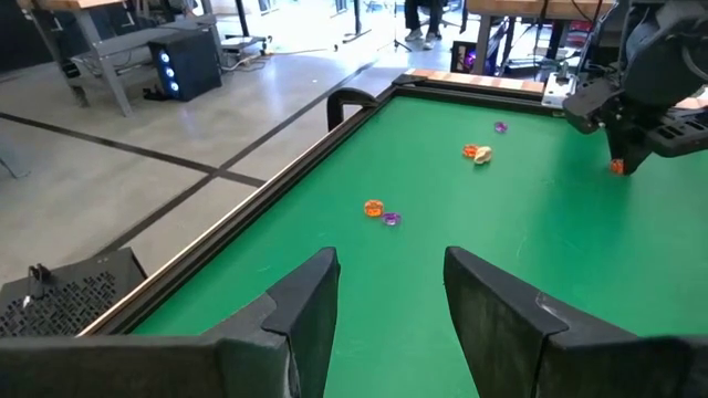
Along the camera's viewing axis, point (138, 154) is 218.1 centimetres out.
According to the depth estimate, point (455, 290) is 9.5 centimetres from the camera.
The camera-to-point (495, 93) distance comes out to 71.1 centimetres.
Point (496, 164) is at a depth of 52.0 centimetres.
